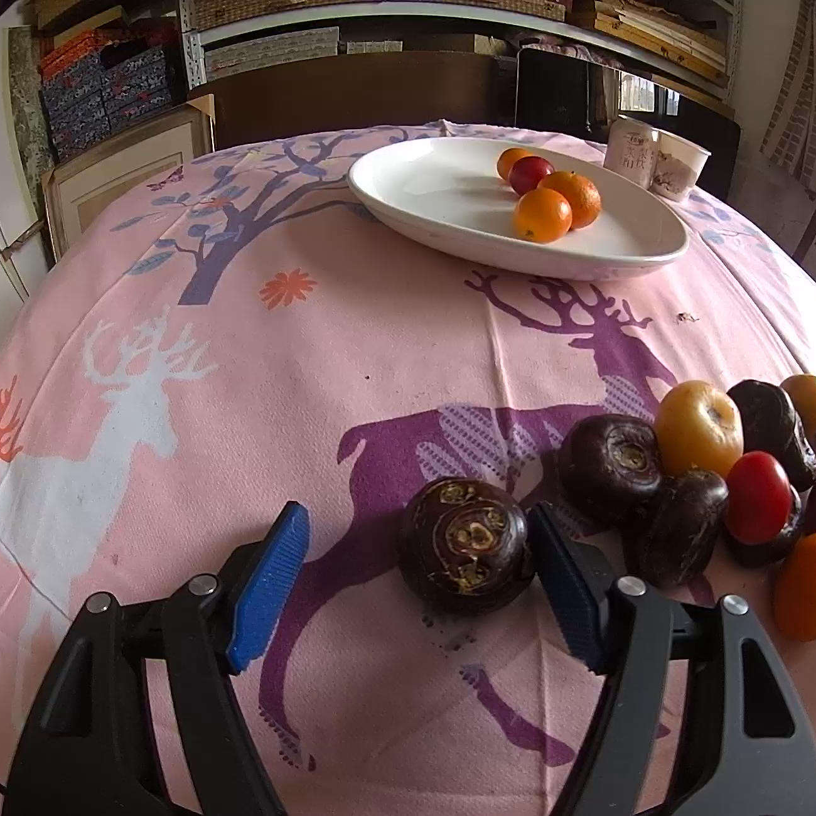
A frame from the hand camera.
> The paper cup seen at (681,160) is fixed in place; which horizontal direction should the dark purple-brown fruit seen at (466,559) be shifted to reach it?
Right.
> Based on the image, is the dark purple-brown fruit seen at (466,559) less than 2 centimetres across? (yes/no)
No.
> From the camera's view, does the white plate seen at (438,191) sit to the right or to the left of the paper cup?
Left.
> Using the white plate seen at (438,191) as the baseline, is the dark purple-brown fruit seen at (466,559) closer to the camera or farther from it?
Closer.
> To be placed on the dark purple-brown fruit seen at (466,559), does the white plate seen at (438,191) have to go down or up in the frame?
Down.
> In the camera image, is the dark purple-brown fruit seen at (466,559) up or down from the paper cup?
Down.
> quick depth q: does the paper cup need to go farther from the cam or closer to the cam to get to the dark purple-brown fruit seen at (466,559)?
Closer.
